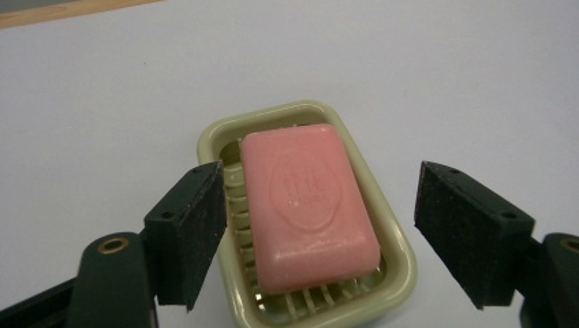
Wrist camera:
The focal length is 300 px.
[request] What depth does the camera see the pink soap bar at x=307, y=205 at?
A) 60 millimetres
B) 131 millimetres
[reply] B)
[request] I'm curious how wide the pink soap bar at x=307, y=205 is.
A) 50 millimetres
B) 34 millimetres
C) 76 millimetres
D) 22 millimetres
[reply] A)
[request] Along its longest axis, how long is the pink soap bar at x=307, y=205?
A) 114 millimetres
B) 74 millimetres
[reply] B)
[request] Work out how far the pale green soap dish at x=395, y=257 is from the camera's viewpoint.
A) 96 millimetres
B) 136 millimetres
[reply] B)
